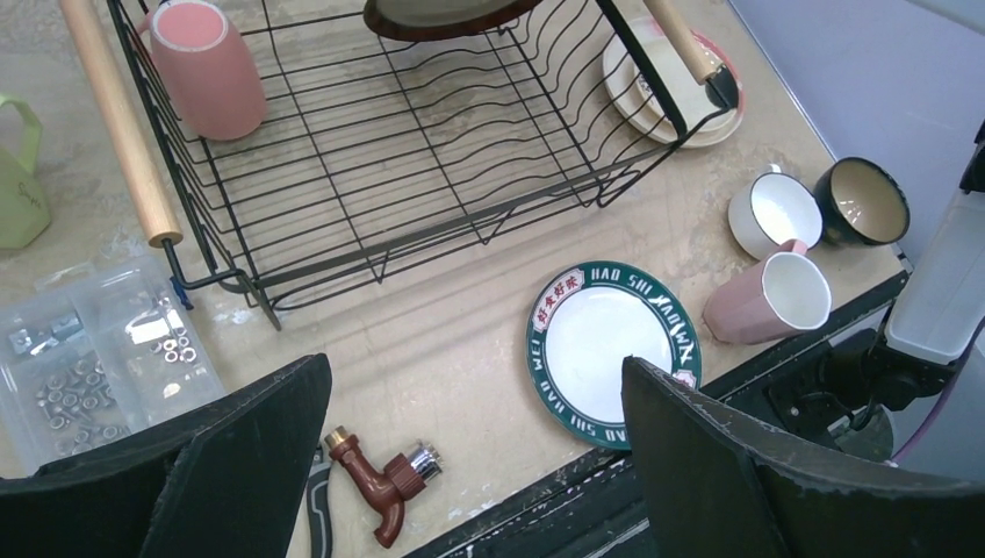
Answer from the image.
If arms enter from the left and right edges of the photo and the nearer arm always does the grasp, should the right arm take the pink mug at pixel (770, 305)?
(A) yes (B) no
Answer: A
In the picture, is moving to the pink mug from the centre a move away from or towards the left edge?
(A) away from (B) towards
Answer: A
